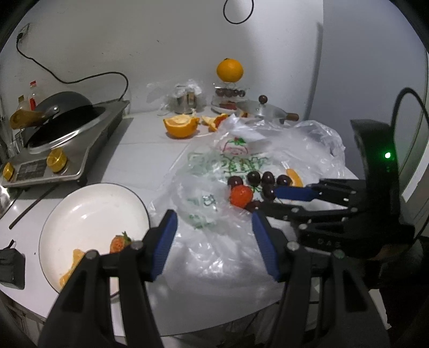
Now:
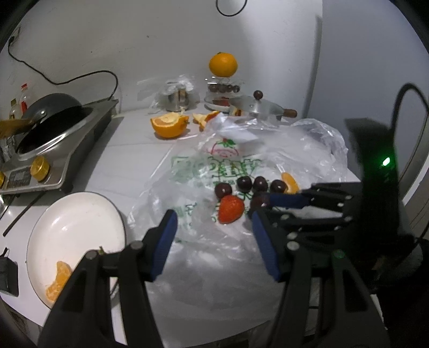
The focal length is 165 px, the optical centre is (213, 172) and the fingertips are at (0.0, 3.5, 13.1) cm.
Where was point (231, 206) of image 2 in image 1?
[244, 195]
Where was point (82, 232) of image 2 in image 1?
[100, 222]
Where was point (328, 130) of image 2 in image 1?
[327, 131]
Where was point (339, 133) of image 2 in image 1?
[336, 133]
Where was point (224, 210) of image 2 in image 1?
[236, 201]
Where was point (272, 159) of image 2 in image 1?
[277, 158]
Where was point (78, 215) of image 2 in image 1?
[95, 205]
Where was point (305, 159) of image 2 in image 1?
[306, 157]
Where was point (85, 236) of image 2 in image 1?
[103, 225]
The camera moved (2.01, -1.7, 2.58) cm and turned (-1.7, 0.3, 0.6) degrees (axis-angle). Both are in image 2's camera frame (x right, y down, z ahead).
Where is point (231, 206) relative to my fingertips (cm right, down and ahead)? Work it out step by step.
Match in image 1: (244, 195)
Lens distortion: small
With the camera's turn undone = (244, 195) rotated by (1.7, -0.3, -0.6) degrees = (243, 190)
Disparity in y = 190 − 206 = -16 px
Pixels from centre = 190 − 172 = 18 px
Depth = (focal length × move down − pixels from centre × move ahead) / disparity = (165 × (-1.7) − 18 × 2.58) / (-16) = (-280.5 − 46.44) / (-16) = -326.94 / (-16) = 20.4 cm
Right of the camera = (x − centre x) × depth / focal length = (231 − 213) × 20.4 / 165 = 2.2 cm
Down from the camera = (y − centre y) × depth / focal length = (206 − 172) × 20.4 / 165 = 4.2 cm
Offset = (right, down, depth) − fingertips = (2.2, 4.2, 20.4) − (0.0, 3.5, 13.1) = (2.2, 0.7, 7.3) cm
Is that point where the fingertips would close? no
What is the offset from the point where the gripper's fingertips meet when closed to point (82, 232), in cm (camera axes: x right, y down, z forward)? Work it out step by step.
Match in image 1: (100, 222)
Lens distortion: too large to triangulate
Depth by eye ≈ 16.6 cm
Right of the camera ≈ -18.5 cm
Down from the camera ≈ 8.5 cm
Offset = (right, down, depth) − fingertips = (-18.5, 8.5, 16.6) − (0.0, 3.5, 13.1) = (-18.5, 5.0, 3.5) cm
Is that point where the fingertips would close? no
